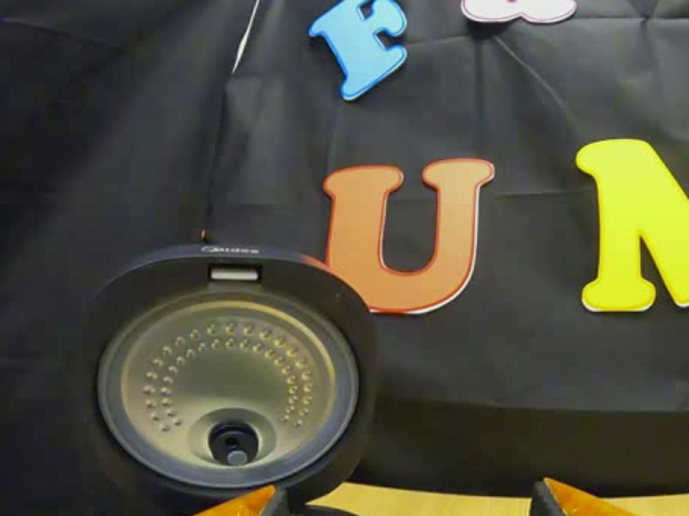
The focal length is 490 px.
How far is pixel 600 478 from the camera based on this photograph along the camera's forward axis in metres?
0.567

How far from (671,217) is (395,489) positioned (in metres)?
0.649

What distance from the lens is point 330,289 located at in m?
0.313

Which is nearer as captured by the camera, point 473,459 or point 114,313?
point 114,313

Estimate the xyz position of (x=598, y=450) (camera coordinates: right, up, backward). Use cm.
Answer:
(35.9, -31.3, -56.8)

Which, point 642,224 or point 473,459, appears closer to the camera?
point 642,224

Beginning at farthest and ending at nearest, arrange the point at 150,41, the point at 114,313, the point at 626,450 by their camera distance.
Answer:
the point at 150,41 > the point at 626,450 > the point at 114,313

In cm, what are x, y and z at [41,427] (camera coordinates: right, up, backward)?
(-58.4, -33.6, -72.2)

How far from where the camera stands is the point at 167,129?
0.917 meters

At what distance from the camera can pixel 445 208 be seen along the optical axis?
0.751 m

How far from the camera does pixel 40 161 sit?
0.762 m

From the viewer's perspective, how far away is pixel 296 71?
96.0 cm

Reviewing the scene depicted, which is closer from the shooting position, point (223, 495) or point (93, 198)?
point (223, 495)

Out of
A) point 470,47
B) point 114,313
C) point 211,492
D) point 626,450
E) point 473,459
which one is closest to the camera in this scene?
point 114,313

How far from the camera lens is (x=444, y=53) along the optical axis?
31.35 inches

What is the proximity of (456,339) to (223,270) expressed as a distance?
488 mm

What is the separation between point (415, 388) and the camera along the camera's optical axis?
0.706 meters

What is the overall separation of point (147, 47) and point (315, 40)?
0.362 meters

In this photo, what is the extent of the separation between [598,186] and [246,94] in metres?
0.737

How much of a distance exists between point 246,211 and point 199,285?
645 mm

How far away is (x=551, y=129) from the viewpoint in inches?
26.35

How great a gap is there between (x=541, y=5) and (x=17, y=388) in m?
1.225

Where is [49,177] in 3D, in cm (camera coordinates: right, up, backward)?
(-56.4, 18.0, -77.9)
